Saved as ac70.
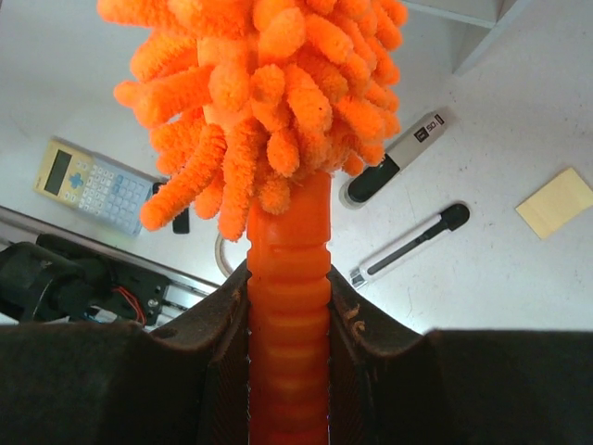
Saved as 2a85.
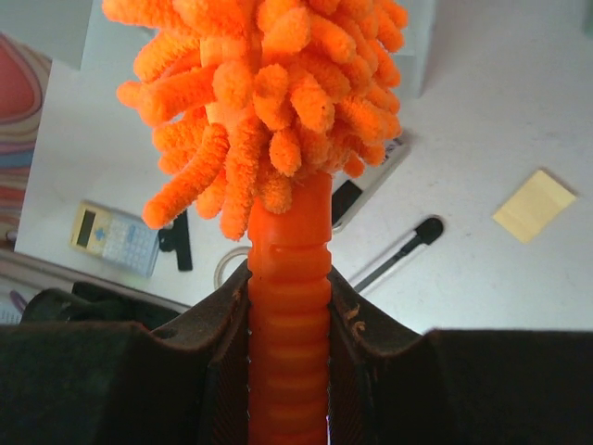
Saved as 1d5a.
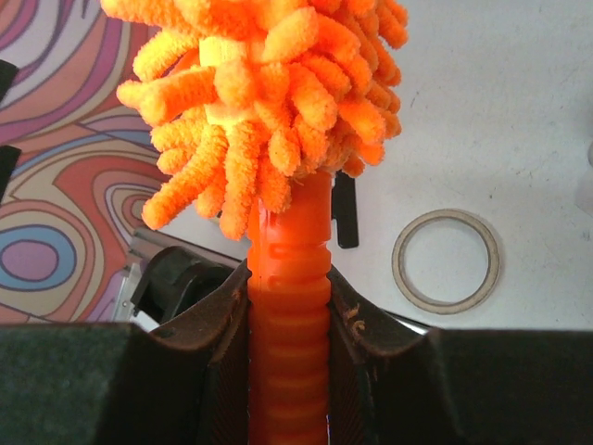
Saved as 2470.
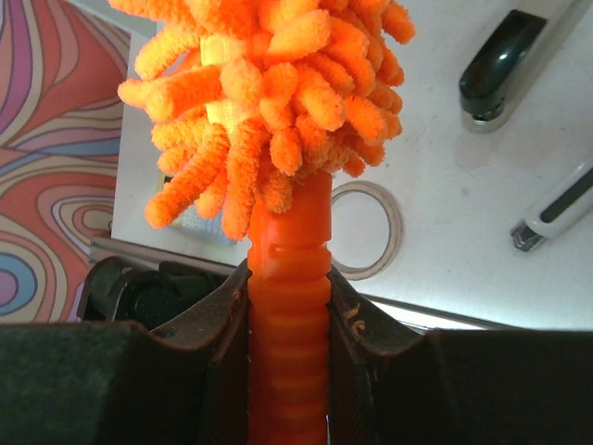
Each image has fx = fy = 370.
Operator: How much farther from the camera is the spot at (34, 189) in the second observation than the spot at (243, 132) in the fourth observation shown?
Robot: 55.8 cm
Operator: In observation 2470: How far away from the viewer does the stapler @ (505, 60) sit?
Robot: 24.2 cm
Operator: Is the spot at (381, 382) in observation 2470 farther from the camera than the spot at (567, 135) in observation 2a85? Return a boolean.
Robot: false
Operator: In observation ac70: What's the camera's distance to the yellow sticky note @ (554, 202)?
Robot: 43.8 cm
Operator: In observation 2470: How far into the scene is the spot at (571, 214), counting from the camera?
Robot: 25.5 cm
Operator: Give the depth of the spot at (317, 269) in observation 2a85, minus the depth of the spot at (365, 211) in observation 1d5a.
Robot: -28.2 cm
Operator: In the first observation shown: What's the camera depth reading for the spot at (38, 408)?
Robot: 3.0 cm
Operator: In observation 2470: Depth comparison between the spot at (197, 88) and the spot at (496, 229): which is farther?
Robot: the spot at (496, 229)
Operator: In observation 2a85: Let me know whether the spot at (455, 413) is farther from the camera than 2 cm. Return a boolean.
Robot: true
